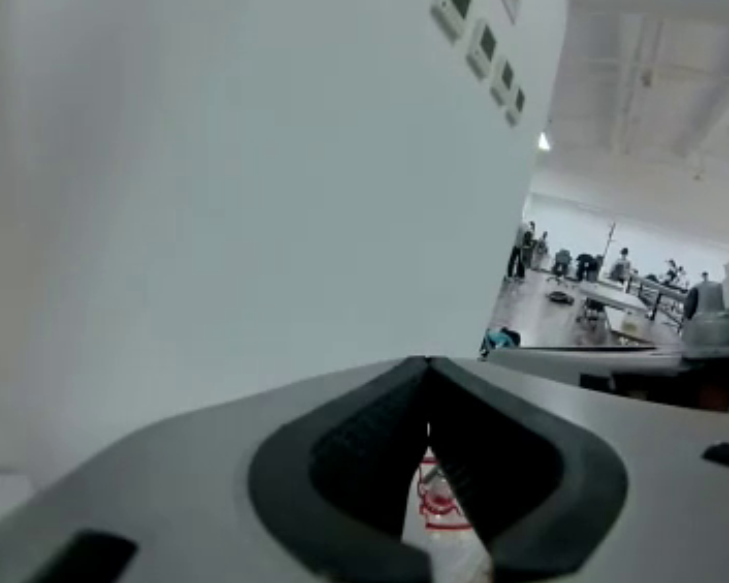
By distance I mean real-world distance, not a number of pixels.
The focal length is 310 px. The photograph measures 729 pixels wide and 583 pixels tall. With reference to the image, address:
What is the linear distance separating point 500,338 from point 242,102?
2894 millimetres

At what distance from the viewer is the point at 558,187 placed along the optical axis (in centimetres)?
440.9

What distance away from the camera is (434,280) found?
2.083ft

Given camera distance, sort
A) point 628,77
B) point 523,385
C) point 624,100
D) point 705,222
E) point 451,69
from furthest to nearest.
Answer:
1. point 705,222
2. point 624,100
3. point 628,77
4. point 451,69
5. point 523,385

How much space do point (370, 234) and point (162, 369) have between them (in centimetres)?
28.9

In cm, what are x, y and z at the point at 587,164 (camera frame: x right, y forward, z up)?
(367.8, 401.8, 194.9)

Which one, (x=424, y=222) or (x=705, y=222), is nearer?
(x=424, y=222)

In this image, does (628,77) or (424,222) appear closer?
(424,222)

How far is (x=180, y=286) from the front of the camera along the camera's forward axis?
0.265 metres

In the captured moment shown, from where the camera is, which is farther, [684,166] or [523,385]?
[684,166]

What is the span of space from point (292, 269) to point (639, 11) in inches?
59.49

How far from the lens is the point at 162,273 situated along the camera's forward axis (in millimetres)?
248

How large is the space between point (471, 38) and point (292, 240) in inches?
18.18

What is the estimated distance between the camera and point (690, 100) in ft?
6.065

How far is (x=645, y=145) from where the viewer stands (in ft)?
10.405

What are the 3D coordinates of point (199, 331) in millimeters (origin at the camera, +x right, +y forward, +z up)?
(-157, 298, -43)

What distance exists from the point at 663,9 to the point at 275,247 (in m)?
1.515

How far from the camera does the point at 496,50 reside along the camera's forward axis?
0.461 meters

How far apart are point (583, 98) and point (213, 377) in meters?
4.659

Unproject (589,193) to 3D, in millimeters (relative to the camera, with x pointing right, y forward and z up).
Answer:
(3677, 4100, 1451)

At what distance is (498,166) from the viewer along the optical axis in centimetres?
68.4

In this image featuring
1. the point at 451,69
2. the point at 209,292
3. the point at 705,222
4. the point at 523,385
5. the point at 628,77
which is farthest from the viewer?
the point at 705,222

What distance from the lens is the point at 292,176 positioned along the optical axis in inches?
11.78
